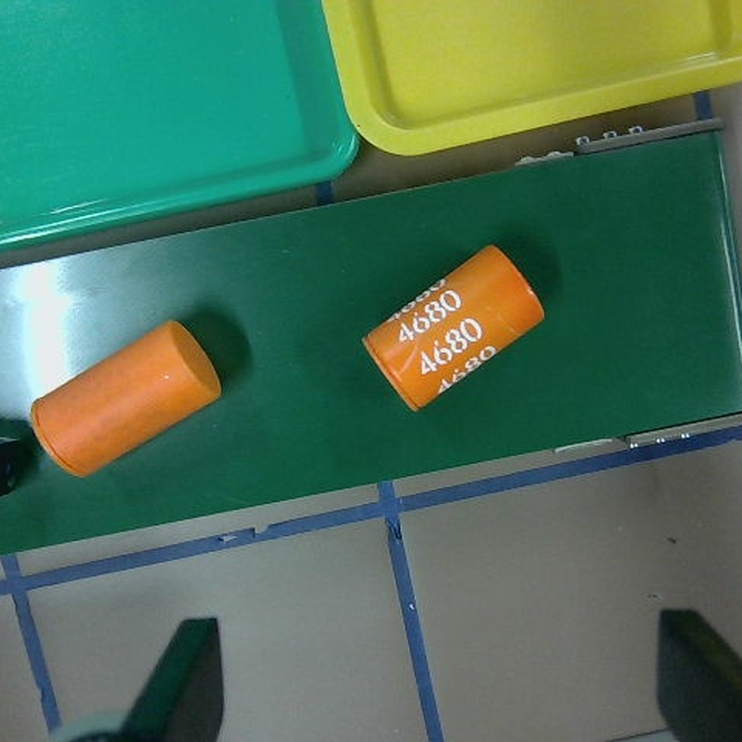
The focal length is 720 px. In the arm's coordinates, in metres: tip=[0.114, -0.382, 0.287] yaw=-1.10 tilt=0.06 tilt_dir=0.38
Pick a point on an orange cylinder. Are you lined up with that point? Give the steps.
Orange cylinder: pixel (159, 377)
Spot straight below the gripper: (403, 460)
Offset right in the picture: about -0.120 m
Offset up in the picture: about 0.047 m
Picture right, in the arm's axes = (cos(yaw), sin(yaw)) = (cos(-1.10), sin(-1.10)) = (0.454, -0.891)
Picture up, in the arm's axes = (-sin(yaw), cos(yaw)) = (0.891, 0.454)
Move = offset right * picture right + offset up * picture up = -0.120 * (0.454, -0.891) + 0.047 * (0.891, 0.454) = (-0.013, 0.128) m
Goal = tip + move = (0.114, -0.382) + (-0.013, 0.128) = (0.101, -0.254) m
Length of the move = sqrt((-0.013)^2 + 0.128^2) = 0.129 m
Lined up (within 0.02 m)? 0.129 >= 0.02, so no
